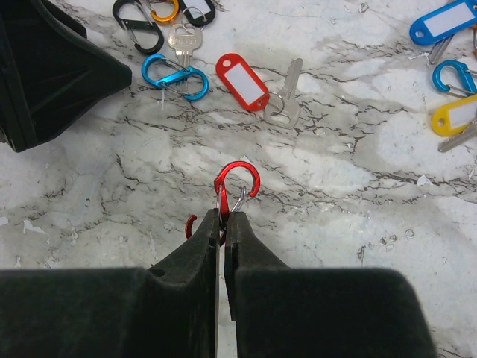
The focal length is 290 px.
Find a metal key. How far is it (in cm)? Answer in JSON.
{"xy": [291, 111], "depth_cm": 20.6}
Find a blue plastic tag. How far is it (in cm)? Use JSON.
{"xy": [456, 16], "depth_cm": 20.5}
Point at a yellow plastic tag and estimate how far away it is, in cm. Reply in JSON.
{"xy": [452, 117], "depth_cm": 20.0}
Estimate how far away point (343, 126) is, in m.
0.206
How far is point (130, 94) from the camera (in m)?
0.212
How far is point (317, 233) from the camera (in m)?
0.200
